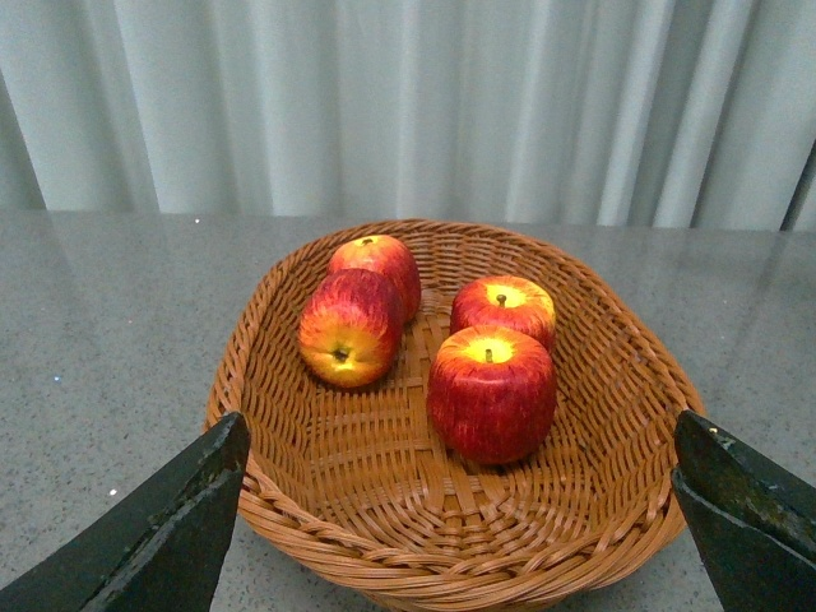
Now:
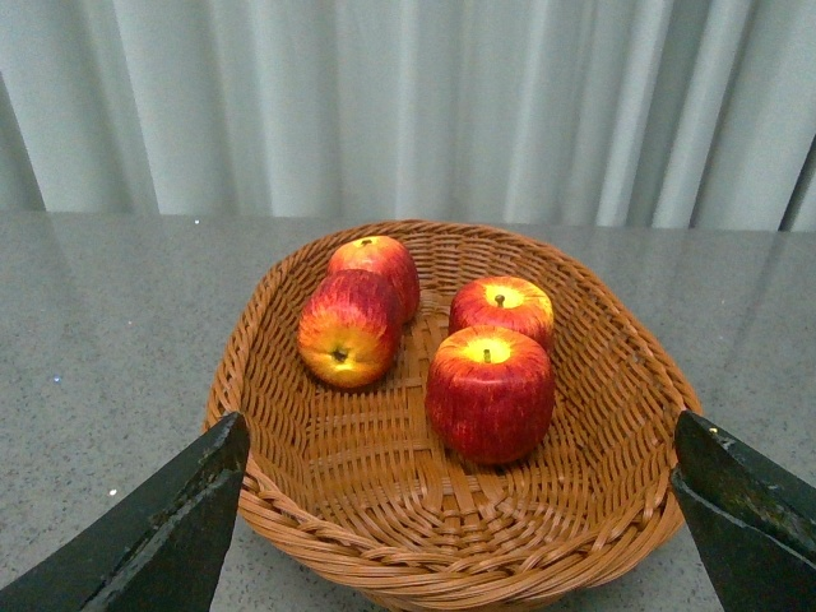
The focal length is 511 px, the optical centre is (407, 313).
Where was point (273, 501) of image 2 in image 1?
[274, 502]
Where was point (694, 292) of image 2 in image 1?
[695, 292]
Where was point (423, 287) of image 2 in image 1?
[424, 286]
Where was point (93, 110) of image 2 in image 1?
[94, 109]
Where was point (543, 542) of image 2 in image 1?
[545, 543]
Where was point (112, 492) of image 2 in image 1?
[113, 492]
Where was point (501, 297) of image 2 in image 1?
[503, 297]
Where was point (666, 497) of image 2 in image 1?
[669, 499]
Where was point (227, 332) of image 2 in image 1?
[228, 331]
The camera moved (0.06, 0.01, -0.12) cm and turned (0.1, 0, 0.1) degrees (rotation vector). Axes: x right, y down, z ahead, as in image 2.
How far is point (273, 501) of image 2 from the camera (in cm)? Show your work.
In image 1: (274, 502)
Lens distortion: small
Without the rotation = (274, 502) rotated by (-0.1, 0, -0.1) degrees = (274, 503)
Disparity in y = 503 - 501 = 2 px, too small to triangulate
Estimated depth ≈ 18.8 cm
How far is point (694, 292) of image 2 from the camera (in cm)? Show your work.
In image 1: (695, 292)
Lens distortion: small
Without the rotation = (695, 292) rotated by (-0.1, 0, -0.1) degrees = (695, 292)
Disparity in x = 695 - 694 = 1 px, too small to triangulate
Estimated depth ≈ 49.3 cm
